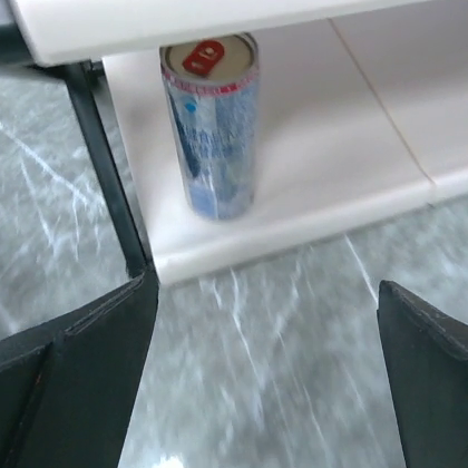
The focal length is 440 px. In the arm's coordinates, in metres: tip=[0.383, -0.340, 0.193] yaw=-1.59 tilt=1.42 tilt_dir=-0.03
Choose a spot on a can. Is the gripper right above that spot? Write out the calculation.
Can: pixel (210, 75)
Where the gripper would land: (255, 391)
Gap right in the image ≈ -0.032 m
Gap up in the image ≈ 0.121 m
Image right, in the arm's axes = (cos(yaw), sin(yaw)) = (cos(-1.59), sin(-1.59)) = (-0.019, -1.000)
Image up, in the arm's axes = (-sin(yaw), cos(yaw)) = (1.000, -0.019)
Move = gap right · image right + gap up · image up = -0.032 · (-0.019, -1.000) + 0.121 · (1.000, -0.019) = (0.122, 0.030) m
Goal = tip + move = (0.383, -0.340) + (0.122, 0.030) = (0.505, -0.310) m
Distance to move = √(0.122² + 0.030²) = 0.126 m
Lined up (within 0.02 m)? 0.126 ≥ 0.02, so no
